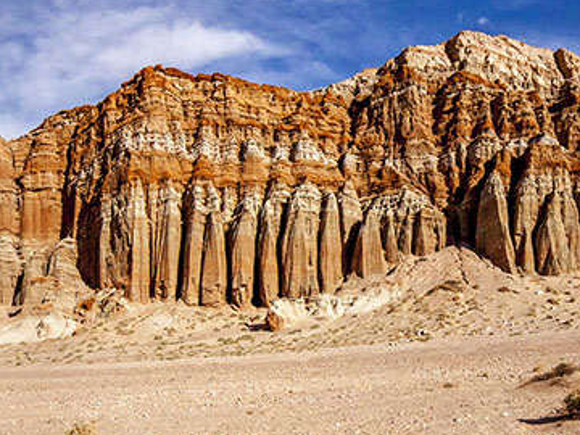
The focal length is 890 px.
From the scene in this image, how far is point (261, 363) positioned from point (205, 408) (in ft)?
42.3

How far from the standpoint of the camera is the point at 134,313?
5412 cm

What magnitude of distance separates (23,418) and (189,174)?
1603 inches

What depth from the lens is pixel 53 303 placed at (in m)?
56.5

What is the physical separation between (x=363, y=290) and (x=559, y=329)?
1342cm

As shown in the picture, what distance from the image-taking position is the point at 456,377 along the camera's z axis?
1016 inches

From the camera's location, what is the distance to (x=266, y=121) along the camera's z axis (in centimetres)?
6407

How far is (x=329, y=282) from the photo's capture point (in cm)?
5495

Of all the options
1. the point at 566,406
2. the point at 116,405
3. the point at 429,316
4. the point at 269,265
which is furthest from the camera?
the point at 269,265

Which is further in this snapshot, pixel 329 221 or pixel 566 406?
pixel 329 221

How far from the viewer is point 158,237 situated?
5793 cm

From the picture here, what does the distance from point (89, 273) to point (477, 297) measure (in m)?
25.9

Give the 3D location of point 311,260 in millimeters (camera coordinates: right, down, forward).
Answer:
(1203, 2629, 55857)

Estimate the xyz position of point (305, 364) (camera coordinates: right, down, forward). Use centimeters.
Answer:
(48, 533, 3279)

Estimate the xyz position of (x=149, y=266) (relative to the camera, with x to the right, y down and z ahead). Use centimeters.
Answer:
(-914, 319, 5726)

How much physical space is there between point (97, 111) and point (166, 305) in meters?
19.3

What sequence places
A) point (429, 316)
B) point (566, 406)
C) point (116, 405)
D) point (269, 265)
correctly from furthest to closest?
point (269, 265), point (429, 316), point (116, 405), point (566, 406)

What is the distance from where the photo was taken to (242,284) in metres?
55.9

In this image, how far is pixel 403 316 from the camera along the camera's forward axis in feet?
154

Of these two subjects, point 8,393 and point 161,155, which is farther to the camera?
point 161,155

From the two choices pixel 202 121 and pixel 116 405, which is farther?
pixel 202 121

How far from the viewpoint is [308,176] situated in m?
59.9

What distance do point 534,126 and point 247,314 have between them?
22.6m
